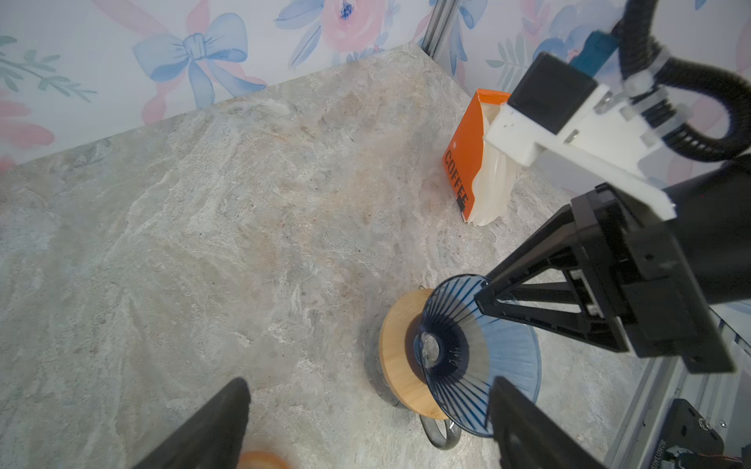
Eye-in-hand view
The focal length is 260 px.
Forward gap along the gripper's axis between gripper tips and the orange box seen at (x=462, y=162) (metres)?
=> around 0.358 metres
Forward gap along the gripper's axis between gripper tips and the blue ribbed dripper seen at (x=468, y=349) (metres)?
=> around 0.096 metres
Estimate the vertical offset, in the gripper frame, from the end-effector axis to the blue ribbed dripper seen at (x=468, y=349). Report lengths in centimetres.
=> 8.8 centimetres down
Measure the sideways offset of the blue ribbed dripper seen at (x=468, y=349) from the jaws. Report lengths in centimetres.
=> 8.4 centimetres to the right
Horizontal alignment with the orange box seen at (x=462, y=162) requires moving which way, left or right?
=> right
